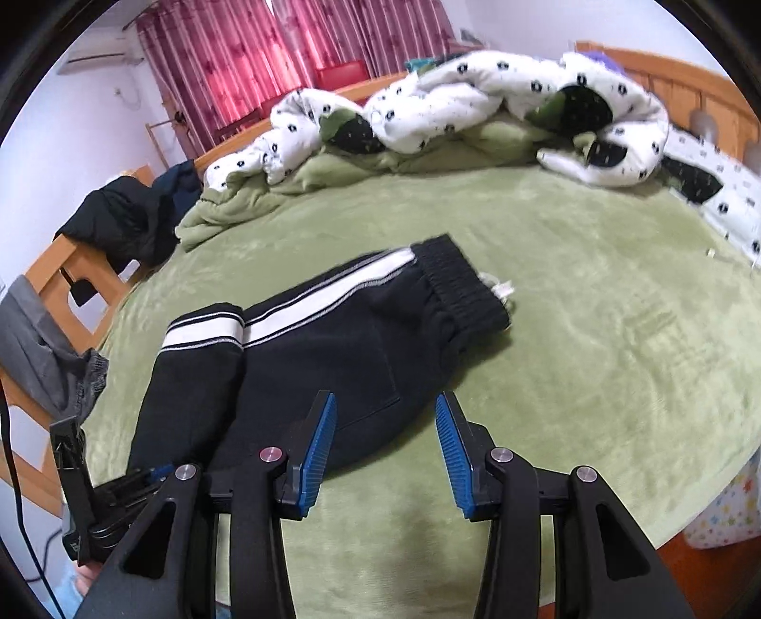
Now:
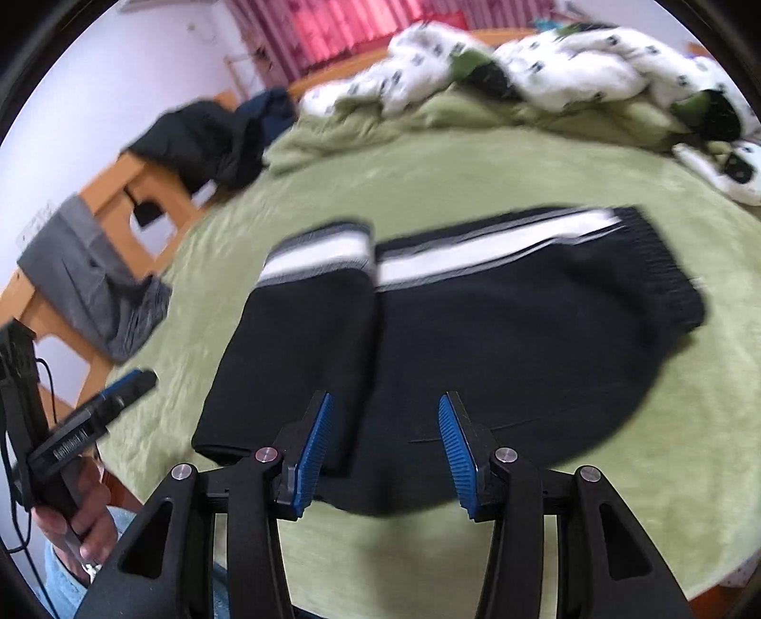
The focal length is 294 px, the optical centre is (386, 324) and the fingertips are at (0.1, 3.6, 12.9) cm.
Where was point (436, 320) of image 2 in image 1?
[275, 365]
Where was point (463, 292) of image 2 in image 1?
[297, 341]
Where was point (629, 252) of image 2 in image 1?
[417, 281]
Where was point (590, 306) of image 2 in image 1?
[387, 335]
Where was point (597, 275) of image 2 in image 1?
[392, 308]
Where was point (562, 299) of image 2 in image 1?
[366, 333]
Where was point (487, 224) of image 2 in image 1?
[317, 282]
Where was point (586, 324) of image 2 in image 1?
[380, 350]
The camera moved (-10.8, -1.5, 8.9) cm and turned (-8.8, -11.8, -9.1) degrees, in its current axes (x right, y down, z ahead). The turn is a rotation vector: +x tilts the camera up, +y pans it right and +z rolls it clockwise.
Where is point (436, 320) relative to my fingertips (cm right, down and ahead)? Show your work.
In image 1: (275, 365)
Lens distortion: too large to triangulate
Depth by eye ≈ 25.0 cm
Right of the camera = (x − centre x) × depth ÷ focal length = (436 − 386) × 25.0 ÷ 294 = 4.3 cm
Down from the camera = (y − centre y) × depth ÷ focal length = (320 − 324) × 25.0 ÷ 294 = -0.3 cm
From the fingertips = (right, down, depth) − fingertips = (4.3, -0.3, 25.0) − (0.1, 3.6, 12.9) = (4.2, -3.9, 12.1) cm
Would closing now pinch that exact spot? no
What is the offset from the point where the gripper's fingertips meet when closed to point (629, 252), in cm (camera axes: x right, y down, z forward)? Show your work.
In image 1: (417, 281)
Lens distortion: too large to triangulate
Depth by eye ≈ 19.0 cm
Right of the camera ≈ 21.7 cm
Down from the camera ≈ -6.5 cm
From the fingertips = (right, down, depth) − fingertips = (21.7, -6.5, 19.0) − (0.1, 3.6, 12.9) = (21.6, -10.1, 6.1) cm
Would closing now pinch that exact spot? no
